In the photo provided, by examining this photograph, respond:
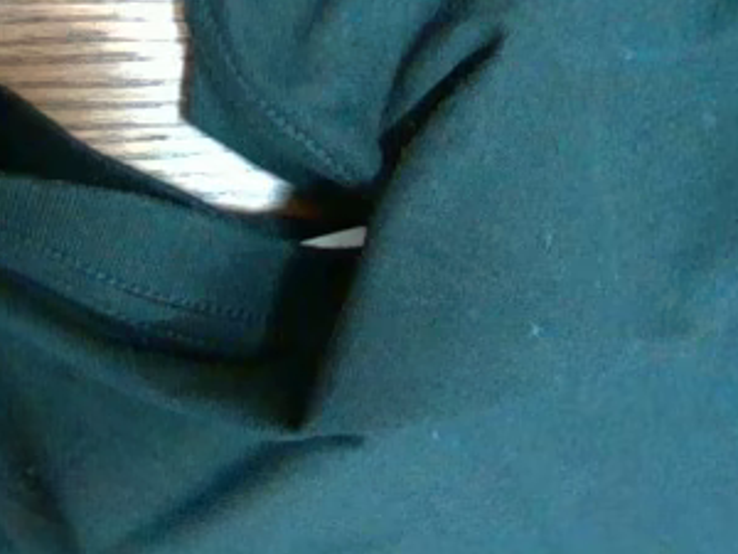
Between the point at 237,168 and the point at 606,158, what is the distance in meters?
0.09

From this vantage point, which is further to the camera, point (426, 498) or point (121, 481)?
point (426, 498)

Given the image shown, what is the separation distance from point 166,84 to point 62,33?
2.6 centimetres

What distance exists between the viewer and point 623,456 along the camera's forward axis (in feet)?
0.81

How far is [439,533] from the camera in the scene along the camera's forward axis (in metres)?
0.24

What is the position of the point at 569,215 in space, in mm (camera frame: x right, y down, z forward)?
(48, -15, 207)

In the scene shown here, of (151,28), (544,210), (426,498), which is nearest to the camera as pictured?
(151,28)

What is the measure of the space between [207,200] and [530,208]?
0.257 ft

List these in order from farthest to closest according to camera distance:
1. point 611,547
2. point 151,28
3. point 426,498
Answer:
point 611,547 > point 426,498 > point 151,28

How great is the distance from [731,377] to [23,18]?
0.22 m

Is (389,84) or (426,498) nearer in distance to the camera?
(389,84)

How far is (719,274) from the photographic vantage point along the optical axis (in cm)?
23.2

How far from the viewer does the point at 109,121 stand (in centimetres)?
18.5

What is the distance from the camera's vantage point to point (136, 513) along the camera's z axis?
0.707 ft

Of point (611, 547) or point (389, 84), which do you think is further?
point (611, 547)

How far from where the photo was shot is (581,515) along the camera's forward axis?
251mm

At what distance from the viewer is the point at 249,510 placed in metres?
0.22

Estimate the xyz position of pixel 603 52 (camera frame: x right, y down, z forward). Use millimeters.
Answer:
(55, -54, 205)

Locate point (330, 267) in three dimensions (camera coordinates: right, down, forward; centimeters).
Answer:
(-1.0, -0.2, 19.6)

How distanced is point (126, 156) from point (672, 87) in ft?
0.45

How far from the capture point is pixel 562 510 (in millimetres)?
249

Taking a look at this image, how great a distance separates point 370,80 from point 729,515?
0.18 m

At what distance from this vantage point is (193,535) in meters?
0.22
